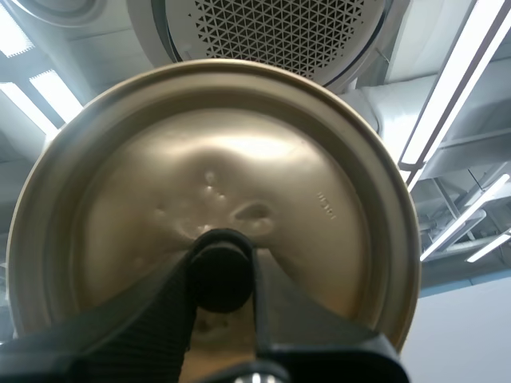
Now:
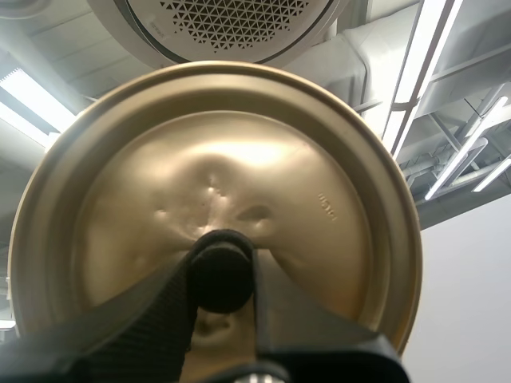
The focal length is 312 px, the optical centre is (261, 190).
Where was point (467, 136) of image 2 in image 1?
[467, 205]
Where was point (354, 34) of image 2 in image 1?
[372, 93]
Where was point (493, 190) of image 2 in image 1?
[487, 263]
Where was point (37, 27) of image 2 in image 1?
[77, 34]
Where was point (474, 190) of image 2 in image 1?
[468, 260]
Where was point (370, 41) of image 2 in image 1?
[387, 102]
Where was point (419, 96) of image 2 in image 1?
[425, 160]
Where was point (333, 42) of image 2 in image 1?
[351, 96]
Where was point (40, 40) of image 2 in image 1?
[77, 46]
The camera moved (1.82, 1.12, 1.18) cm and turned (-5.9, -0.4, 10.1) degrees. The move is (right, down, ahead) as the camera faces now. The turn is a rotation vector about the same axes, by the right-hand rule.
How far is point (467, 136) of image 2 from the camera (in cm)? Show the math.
Same point in image 1: (467, 205)
Lens distortion: small
Corrected for the turn = (467, 205) rotated by (5.9, 0.4, -10.1) degrees = (468, 136)
Shift in x = 468 − 467 = 1 px, too small to triangulate
Depth by eye ≈ 392.8 cm
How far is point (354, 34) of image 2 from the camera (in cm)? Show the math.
Same point in image 1: (372, 93)
Lens distortion: small
Corrected for the turn = (372, 93) rotated by (5.9, 0.4, -10.1) degrees = (357, 37)
Shift in x = 357 − 354 = 3 px, too small to triangulate
Depth by eye ≈ 210.6 cm
